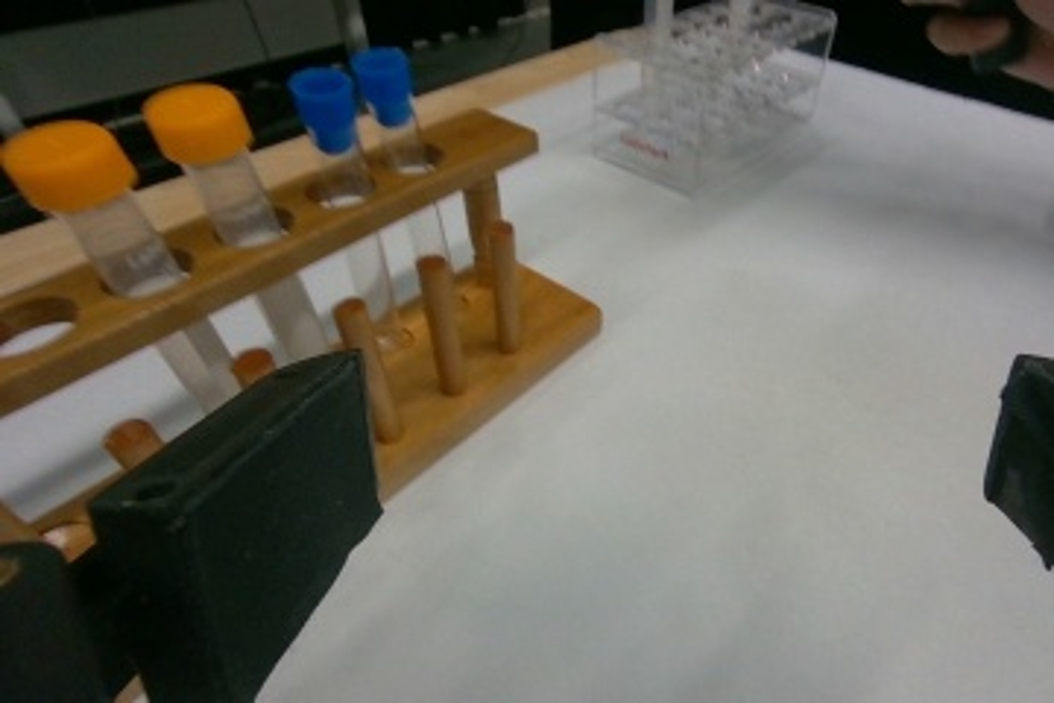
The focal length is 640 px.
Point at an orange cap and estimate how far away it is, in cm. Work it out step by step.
Pixel: (65, 162)
Edge pixels: (41, 127), (95, 207)
Span in the image = √((95 - 41)² + (207 - 127)²) = 97 px
Physical span ≈ 2.2 cm
Depth = focal length × physical span / span in the image = 640 × 2.2 / 97 = 14.5 cm
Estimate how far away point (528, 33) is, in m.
2.456
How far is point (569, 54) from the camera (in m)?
0.615
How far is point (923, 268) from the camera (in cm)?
33.7
